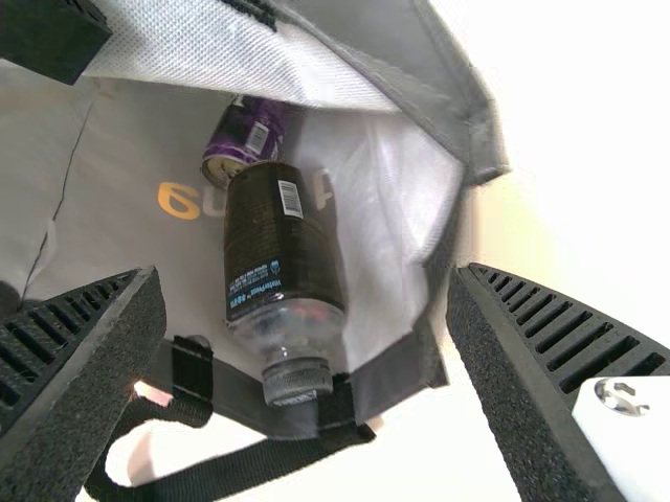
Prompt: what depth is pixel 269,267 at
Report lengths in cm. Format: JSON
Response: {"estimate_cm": 25.3}

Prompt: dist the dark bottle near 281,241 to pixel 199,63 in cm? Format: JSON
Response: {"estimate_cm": 14.0}

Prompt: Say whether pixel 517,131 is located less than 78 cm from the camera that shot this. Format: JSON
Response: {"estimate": true}

